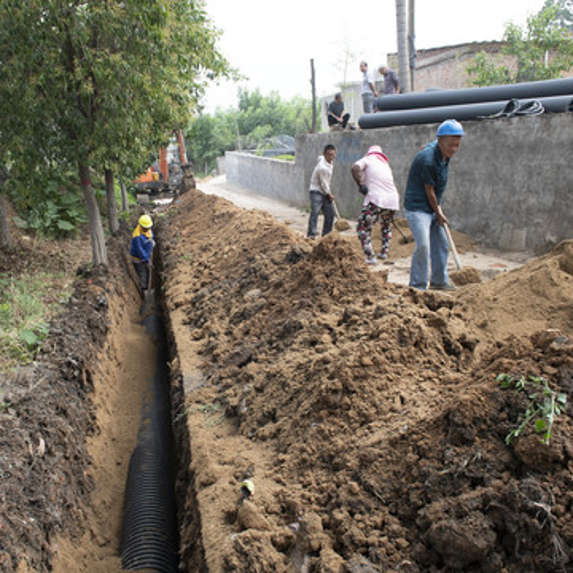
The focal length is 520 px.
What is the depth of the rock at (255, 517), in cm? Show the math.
Edge pixels: (242, 501), (267, 530)
Actual span ≈ 18.4 cm
Span in pixels = √((267 − 242)² + (530 − 501)²) = 38 px
Depth = focal length × actual span / span in pixels = 520 × 18.4 / 38 = 251.8 cm
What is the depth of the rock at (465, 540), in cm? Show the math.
Edge pixels: (431, 549), (490, 524)
Actual span ≈ 23.2 cm
Span in pixels = √((490 − 431)² + (549 − 524)²) = 64 px
Depth = focal length × actual span / span in pixels = 520 × 23.2 / 64 = 188.5 cm
